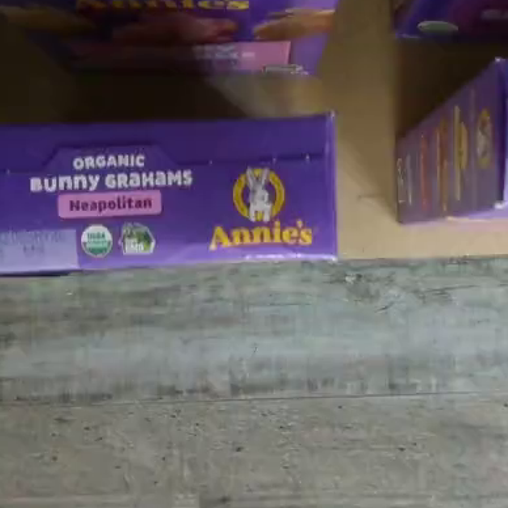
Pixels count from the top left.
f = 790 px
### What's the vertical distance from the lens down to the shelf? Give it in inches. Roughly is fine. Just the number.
17

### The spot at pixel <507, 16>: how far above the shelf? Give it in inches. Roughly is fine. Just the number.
2

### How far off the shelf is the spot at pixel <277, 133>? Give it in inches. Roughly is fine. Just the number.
8

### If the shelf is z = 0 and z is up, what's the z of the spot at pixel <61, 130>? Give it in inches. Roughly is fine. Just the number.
8

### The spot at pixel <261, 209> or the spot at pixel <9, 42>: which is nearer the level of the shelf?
spot at pixel <9, 42>

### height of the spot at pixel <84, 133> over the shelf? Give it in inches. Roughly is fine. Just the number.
8

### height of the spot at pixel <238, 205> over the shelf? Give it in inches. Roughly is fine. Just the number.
8

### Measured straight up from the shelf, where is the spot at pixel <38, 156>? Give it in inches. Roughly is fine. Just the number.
8

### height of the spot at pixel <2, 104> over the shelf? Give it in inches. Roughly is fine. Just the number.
0

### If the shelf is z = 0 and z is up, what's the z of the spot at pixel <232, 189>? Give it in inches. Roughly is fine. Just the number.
8

